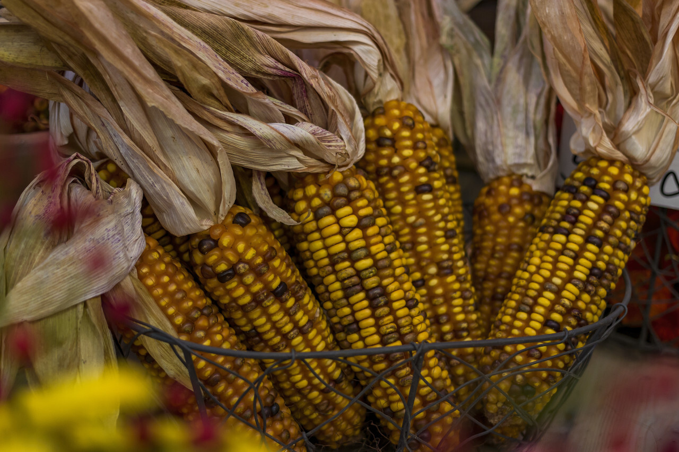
distance camera the yellow corn cob at (423, 224)
In cm, please. Return JSON. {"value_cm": 40.3}
The orange corn cob at (278, 319) — depth (cm)? Return JSON. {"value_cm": 35.5}
Tell me how far into the scene the basket rim sits, measured from the camera. In cm, please. Return JSON. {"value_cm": 30.7}
Please, the length of the basket rim (cm)? Return JSON. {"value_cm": 23.2}
What's the minimum gripper opening that fits around the yellow corn cob at (423, 224) (cm)? Return JSON. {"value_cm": 4.3}
open gripper how much for the orange corn cob at (278, 319) (cm)? Return JSON. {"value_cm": 4.3}
